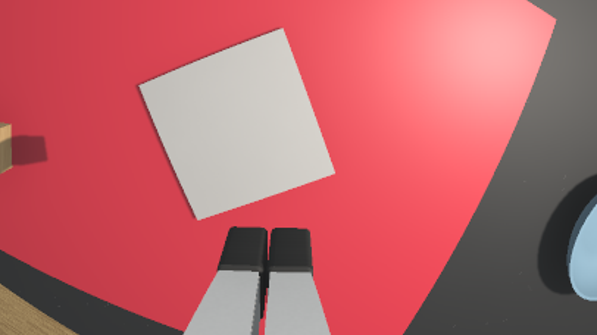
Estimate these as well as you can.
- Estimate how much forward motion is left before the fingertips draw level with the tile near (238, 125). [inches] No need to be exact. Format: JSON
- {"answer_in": 7}
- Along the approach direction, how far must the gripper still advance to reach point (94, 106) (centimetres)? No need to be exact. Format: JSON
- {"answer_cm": 18}
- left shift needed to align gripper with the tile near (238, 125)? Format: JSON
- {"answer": true}
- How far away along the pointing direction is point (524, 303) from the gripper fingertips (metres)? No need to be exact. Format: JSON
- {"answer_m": 0.19}
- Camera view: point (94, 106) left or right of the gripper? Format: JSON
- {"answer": "left"}
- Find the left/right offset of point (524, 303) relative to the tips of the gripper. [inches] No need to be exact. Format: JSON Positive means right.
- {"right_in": 9}
